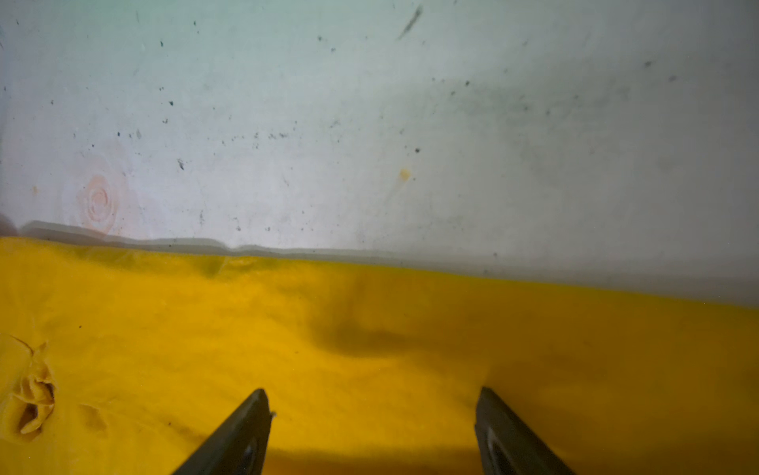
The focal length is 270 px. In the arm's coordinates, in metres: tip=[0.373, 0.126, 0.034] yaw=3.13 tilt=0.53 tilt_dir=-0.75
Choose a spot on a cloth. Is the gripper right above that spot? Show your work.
Cloth: pixel (140, 340)
Spot straight below the gripper: (385, 376)
Error right in the image: about -0.159 m
Error up in the image: about -0.010 m (measured parallel to the ground, though from here the point appears above the landing spot)
Image right, in the arm's axes = (cos(yaw), sin(yaw)) = (cos(3.13), sin(3.13)) = (-1.000, 0.012)
Image up, in the arm's axes = (-sin(yaw), cos(yaw)) = (-0.012, -1.000)
Move = error right * image right + error up * image up = -0.159 * (-1.000, 0.012) + (-0.010) * (-0.012, -1.000) = (0.159, 0.008) m
Goal = tip + move = (0.373, 0.126) + (0.159, 0.008) = (0.532, 0.134) m
Distance to move = sqrt(0.159^2 + 0.008^2) = 0.159 m
Lined up (within 0.02 m)? 0.159 >= 0.02, so no
